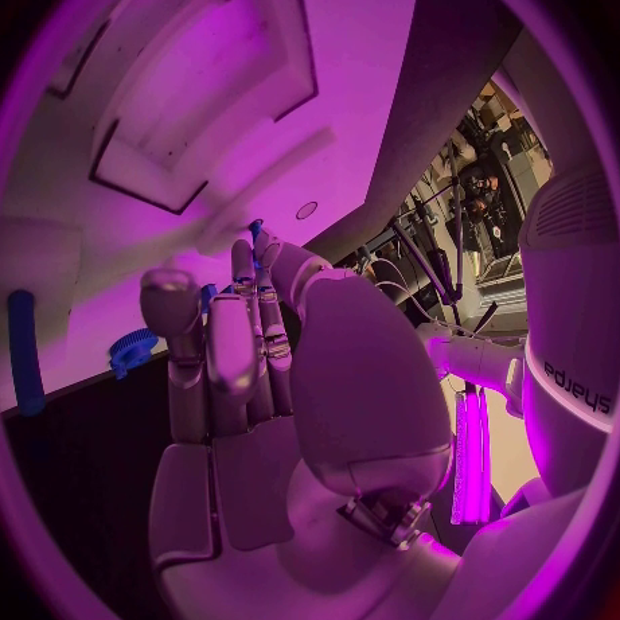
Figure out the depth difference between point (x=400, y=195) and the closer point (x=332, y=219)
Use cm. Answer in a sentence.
The additional distance from the camera to point (x=400, y=195), beyond point (x=332, y=219), is 8.5cm.
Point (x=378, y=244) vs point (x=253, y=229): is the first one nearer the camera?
No.
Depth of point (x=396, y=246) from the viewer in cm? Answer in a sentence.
Seen from the camera, point (x=396, y=246) lies at a depth of 139.2cm.
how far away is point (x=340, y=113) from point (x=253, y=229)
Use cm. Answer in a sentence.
Between point (x=253, y=229) and point (x=340, y=113), the distance is 8.7cm.
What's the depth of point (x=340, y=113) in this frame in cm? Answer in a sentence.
The estimated depth of point (x=340, y=113) from the camera is 8.1cm.
